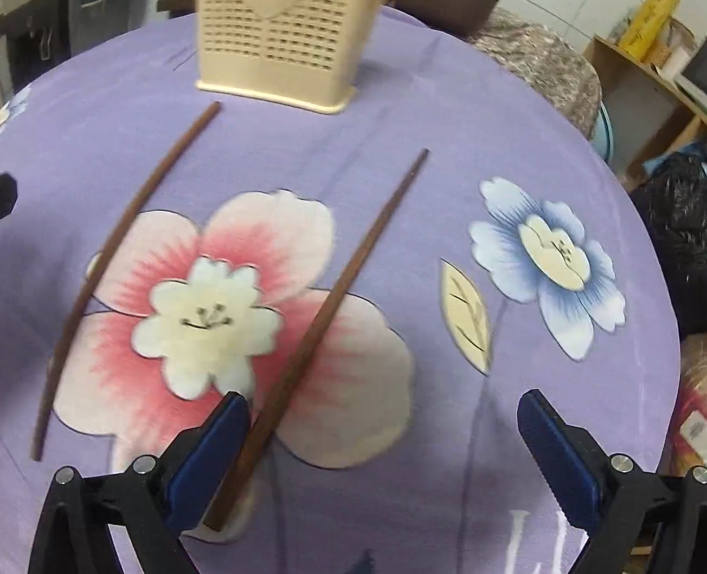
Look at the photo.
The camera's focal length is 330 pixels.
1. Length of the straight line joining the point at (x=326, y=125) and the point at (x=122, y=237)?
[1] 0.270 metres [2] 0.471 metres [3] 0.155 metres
[3]
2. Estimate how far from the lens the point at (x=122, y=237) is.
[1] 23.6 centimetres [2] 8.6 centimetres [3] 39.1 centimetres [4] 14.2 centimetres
[4]
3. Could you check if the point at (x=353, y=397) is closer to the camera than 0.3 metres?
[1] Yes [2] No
[1]
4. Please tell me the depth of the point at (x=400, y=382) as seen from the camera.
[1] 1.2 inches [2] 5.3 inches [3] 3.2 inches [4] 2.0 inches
[2]
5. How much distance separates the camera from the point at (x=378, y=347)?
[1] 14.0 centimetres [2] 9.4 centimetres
[1]
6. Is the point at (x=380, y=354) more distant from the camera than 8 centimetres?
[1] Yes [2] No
[1]
